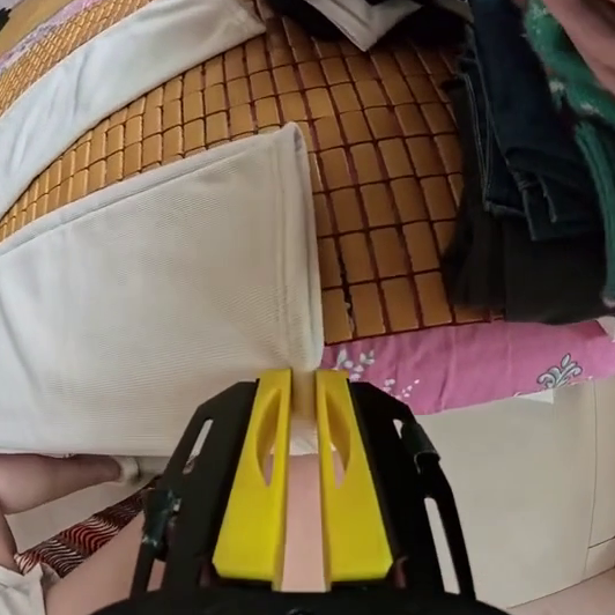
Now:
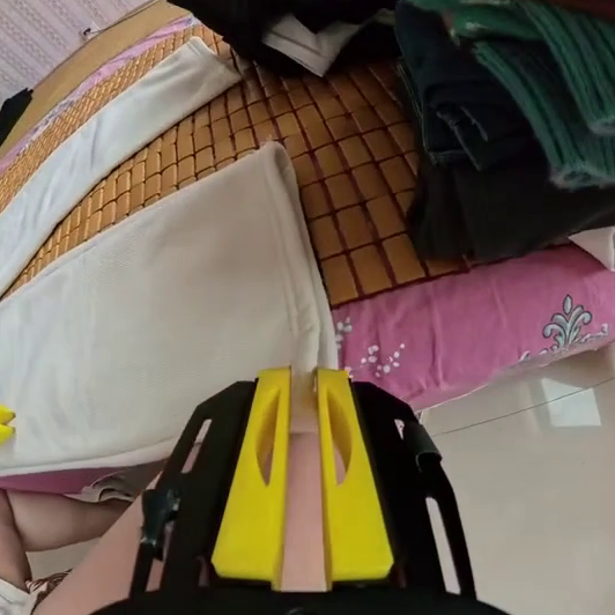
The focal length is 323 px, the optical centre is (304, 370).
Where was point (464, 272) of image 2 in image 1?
[486, 322]
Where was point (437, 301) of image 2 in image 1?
[457, 346]
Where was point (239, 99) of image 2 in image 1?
[262, 57]
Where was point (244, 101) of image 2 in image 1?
[268, 60]
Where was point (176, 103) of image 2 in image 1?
[182, 47]
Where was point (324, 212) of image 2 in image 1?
[357, 227]
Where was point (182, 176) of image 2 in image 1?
[188, 143]
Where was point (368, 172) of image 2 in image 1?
[407, 188]
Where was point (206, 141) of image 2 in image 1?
[219, 104]
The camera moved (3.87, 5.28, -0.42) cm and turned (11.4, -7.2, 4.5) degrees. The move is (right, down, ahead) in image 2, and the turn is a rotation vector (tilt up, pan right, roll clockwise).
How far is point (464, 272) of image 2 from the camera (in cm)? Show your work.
In image 1: (486, 322)
Lens distortion: too large to triangulate
Estimated depth ≈ 17.1 cm
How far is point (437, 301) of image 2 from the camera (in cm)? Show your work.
In image 1: (457, 346)
Lens distortion: too large to triangulate
Estimated depth ≈ 17.7 cm
